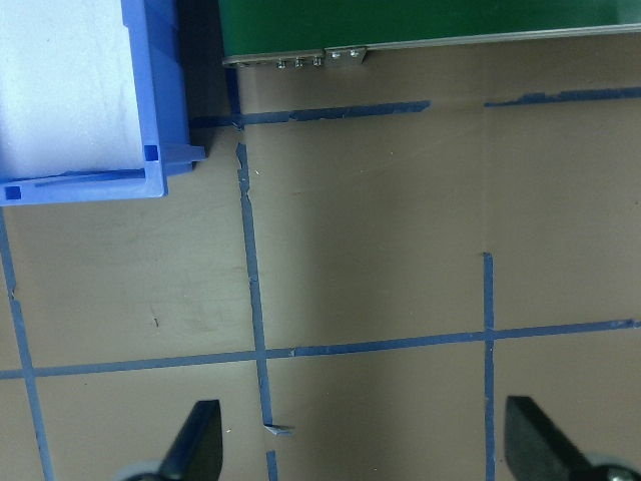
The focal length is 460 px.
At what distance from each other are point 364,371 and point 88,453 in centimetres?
31.1

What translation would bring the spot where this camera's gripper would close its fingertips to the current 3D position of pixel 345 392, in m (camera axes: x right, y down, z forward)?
(0.011, 0.103, 0.337)

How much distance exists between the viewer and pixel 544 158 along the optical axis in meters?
0.46

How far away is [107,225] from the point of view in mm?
457

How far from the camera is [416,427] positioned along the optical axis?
0.51 metres

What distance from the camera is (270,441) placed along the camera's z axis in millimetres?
505

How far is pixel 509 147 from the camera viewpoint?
0.46 metres

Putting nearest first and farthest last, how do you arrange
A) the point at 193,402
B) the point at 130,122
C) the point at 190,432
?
1. the point at 190,432
2. the point at 130,122
3. the point at 193,402

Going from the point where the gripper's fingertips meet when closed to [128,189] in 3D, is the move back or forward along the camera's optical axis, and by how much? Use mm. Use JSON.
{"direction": "forward", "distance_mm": 153}

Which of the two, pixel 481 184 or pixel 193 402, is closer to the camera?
pixel 481 184

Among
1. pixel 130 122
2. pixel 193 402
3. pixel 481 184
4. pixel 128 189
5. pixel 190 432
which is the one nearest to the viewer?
pixel 190 432

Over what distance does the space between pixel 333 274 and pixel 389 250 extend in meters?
0.06

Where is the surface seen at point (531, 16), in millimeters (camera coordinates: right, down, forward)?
(165, -179, 367)

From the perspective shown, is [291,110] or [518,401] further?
[291,110]

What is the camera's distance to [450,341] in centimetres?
49.1

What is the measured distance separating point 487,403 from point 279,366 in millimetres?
229

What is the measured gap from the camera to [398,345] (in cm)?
49.0

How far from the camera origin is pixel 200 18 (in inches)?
16.74

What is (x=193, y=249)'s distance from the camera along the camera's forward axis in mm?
464

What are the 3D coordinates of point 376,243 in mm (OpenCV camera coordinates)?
(53, 1, 469)

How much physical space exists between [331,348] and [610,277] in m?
0.30

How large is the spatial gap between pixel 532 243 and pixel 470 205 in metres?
0.08

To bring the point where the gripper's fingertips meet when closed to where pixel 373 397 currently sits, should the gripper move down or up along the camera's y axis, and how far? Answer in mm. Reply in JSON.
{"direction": "down", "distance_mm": 109}

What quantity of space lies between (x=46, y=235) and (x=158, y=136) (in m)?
0.23

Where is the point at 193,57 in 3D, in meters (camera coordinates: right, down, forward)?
(-0.120, -0.172, 0.431)

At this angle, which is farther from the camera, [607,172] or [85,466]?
[85,466]

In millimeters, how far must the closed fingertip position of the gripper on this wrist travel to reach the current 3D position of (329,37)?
297
